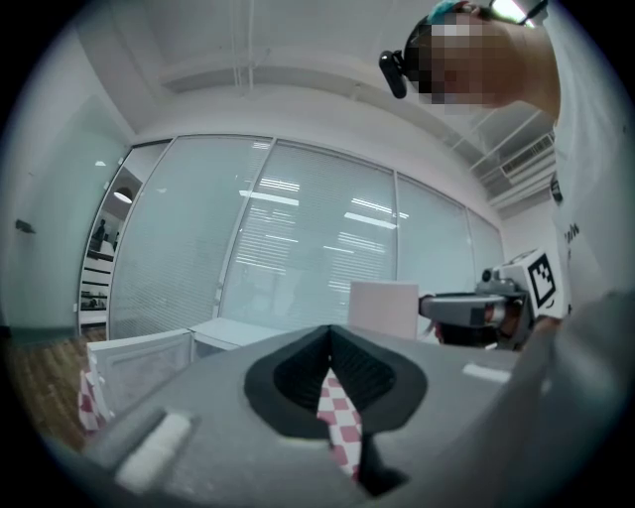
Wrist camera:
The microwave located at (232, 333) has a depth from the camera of 23.6 in.
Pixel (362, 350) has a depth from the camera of 2.7 in.
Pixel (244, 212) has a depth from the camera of 38.5 in.
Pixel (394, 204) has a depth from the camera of 49.0 in.
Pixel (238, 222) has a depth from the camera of 37.2 in.
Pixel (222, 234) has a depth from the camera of 35.6 in.
